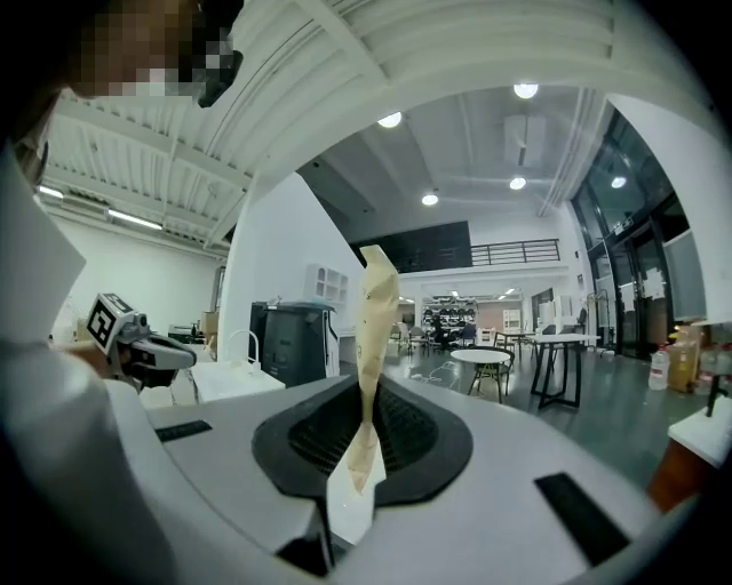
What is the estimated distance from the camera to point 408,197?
7054 mm

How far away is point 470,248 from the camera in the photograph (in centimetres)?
598.8

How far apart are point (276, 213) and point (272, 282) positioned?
3.737ft

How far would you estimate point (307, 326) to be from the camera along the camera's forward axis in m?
1.458

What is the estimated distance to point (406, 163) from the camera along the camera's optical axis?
17.523ft

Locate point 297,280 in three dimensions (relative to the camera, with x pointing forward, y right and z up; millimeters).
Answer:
(2902, -1250, 168)

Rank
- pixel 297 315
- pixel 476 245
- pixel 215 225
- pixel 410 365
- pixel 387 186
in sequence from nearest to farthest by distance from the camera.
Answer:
pixel 297 315 → pixel 215 225 → pixel 410 365 → pixel 476 245 → pixel 387 186

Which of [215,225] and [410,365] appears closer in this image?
[215,225]

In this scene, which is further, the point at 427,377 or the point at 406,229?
the point at 406,229

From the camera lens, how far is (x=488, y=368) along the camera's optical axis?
5.180ft

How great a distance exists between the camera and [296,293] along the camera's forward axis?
2.875 metres

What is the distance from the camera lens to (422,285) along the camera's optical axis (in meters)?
6.627

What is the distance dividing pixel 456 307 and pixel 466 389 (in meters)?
4.280

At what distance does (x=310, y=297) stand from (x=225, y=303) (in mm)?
1739

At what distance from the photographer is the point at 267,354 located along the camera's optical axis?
58.20 inches

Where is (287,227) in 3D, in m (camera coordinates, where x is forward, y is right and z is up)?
(2.703, -1.394, 1.065)

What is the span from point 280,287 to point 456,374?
11.014 ft
